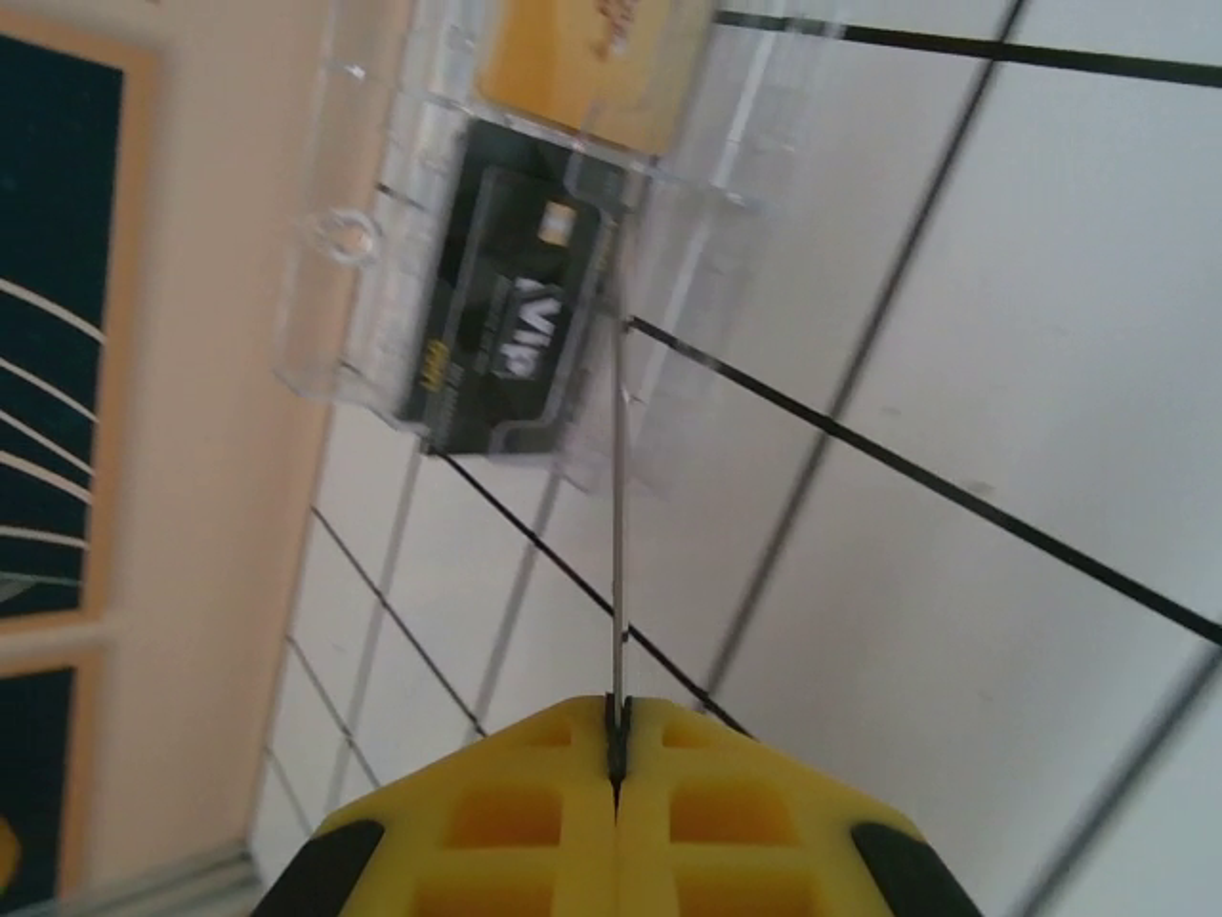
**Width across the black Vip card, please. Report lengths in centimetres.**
4.9

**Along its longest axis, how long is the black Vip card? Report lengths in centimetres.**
9.3

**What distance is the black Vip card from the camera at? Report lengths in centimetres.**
22.1

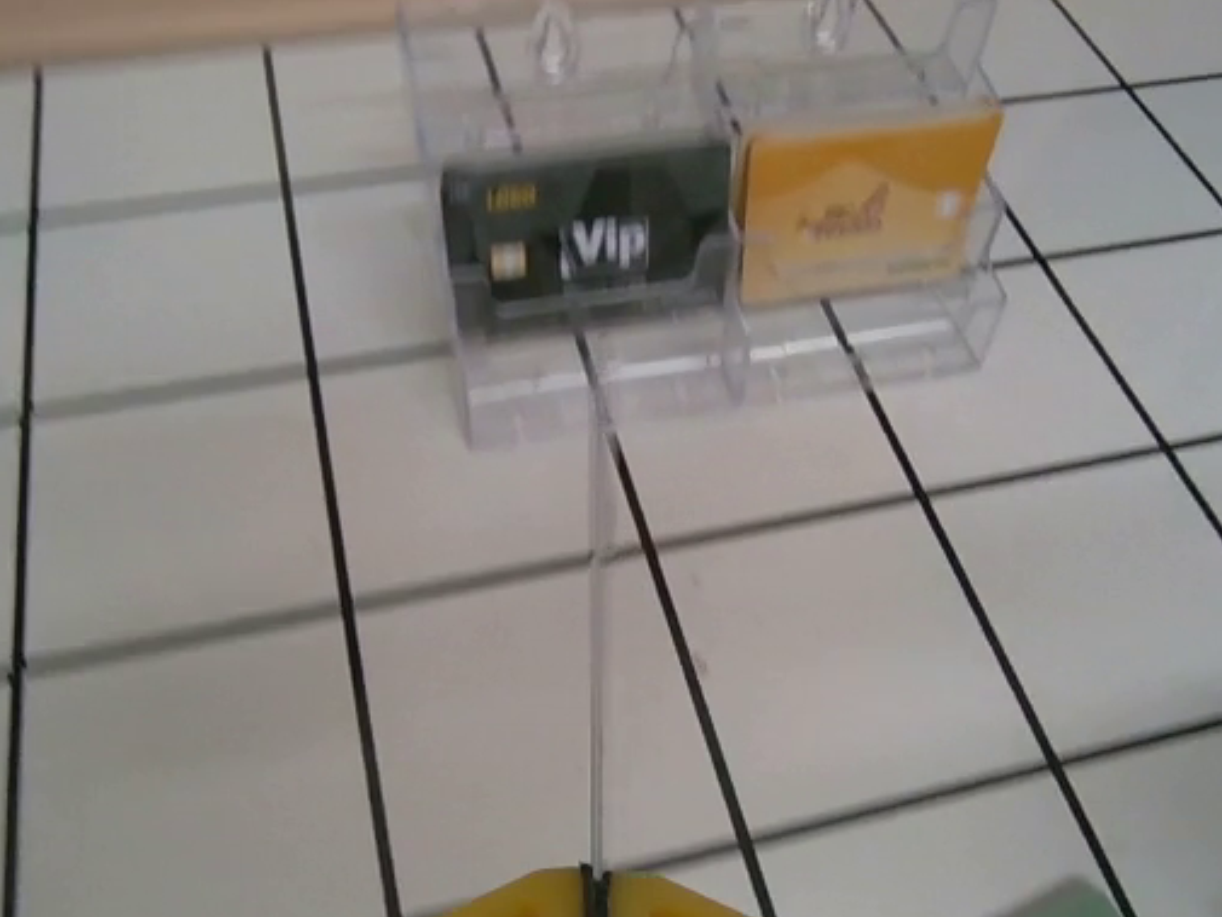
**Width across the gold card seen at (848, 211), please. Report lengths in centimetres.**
5.4

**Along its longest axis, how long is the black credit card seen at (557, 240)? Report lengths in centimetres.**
9.2

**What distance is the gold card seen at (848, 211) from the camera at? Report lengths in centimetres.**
32.3

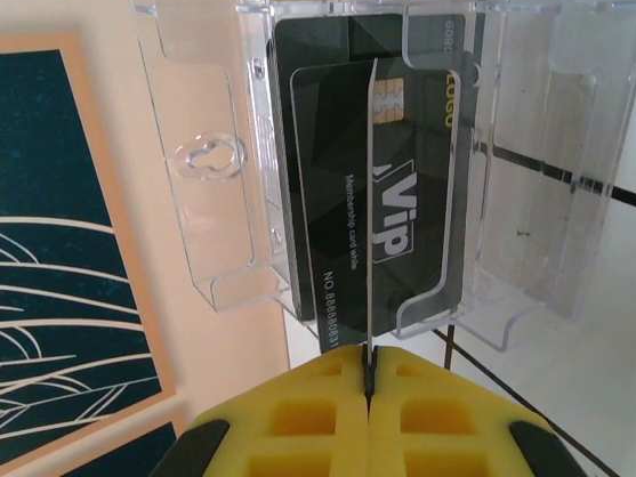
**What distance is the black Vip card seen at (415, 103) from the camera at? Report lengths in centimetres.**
11.9

